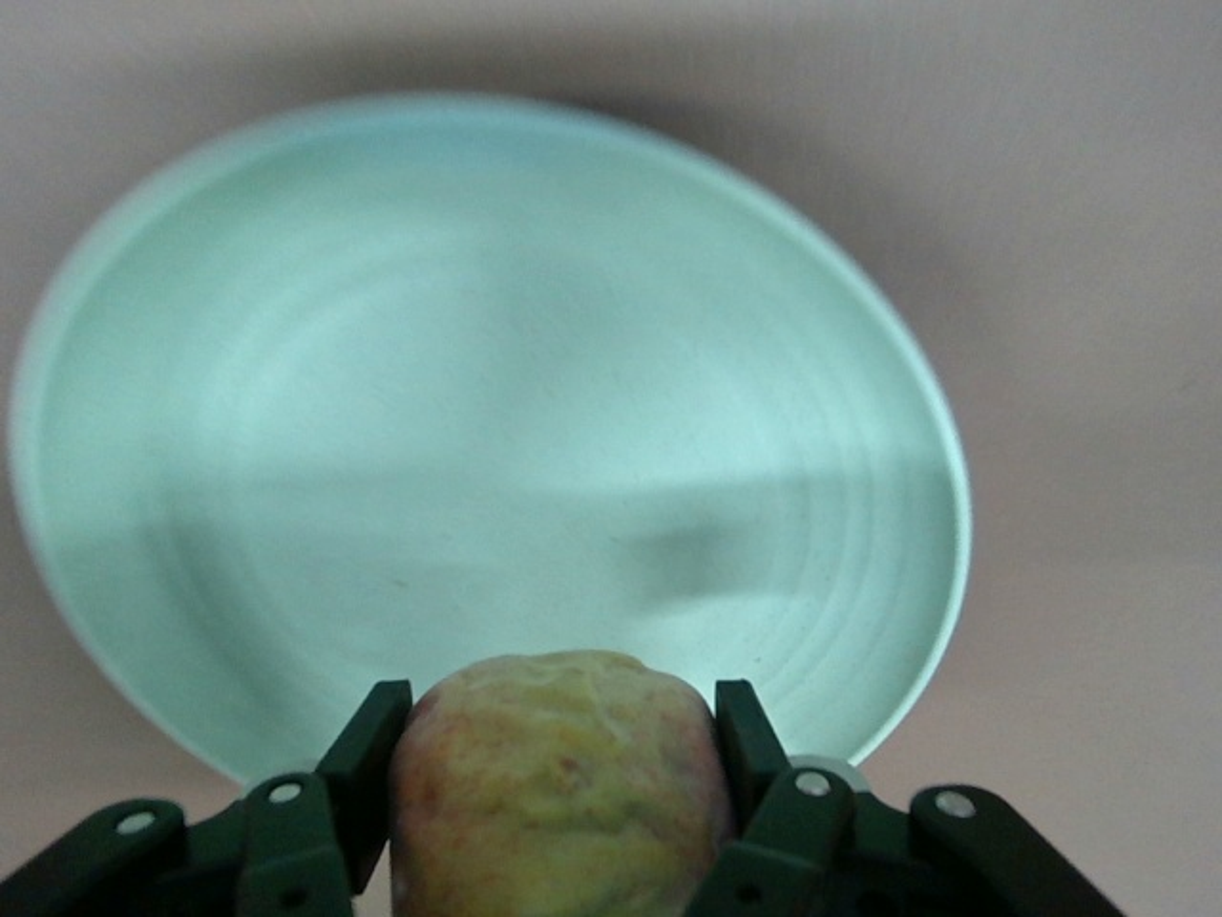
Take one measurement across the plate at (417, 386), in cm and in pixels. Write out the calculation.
Actual size ≈ 21.1 cm
Opposite edges: (12, 446), (951, 419)
Size in the image = √((951 - 12)² + (446 - 419)²) = 939 px
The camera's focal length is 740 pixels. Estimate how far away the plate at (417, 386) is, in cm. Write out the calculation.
Distance from the camera = focal length × actual size / size in the image = 740 × 21.1 / 939 = 16.6 cm
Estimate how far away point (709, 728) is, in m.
0.134
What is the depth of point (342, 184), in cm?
14.8
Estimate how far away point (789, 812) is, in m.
0.107
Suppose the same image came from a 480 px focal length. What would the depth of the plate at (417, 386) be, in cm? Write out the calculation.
Distance from the camera = focal length × actual size / size in the image = 480 × 21.1 / 939 = 10.8 cm
